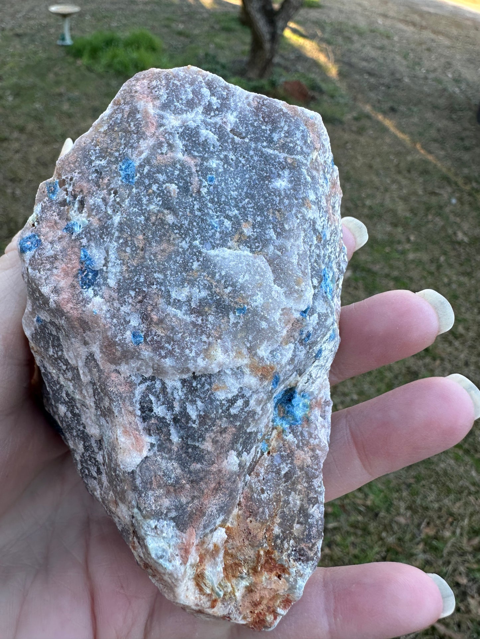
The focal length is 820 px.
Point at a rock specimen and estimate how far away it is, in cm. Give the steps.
Pixel: (195, 331)
Endpoints: (172, 70), (226, 618)
Apparent size = sqrt((226 - 172)**2 + (618 - 70)**2) = 551 px
Physical size ~ 10.7 cm
Depth = focal length * physical size / apparent size = 820 * 10.7 / 551 = 15.9 cm
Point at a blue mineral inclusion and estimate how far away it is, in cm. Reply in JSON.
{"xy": [290, 408], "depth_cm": 17.0}
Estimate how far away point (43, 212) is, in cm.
16.0
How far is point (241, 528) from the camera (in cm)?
16.6
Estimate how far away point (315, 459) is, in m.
0.170
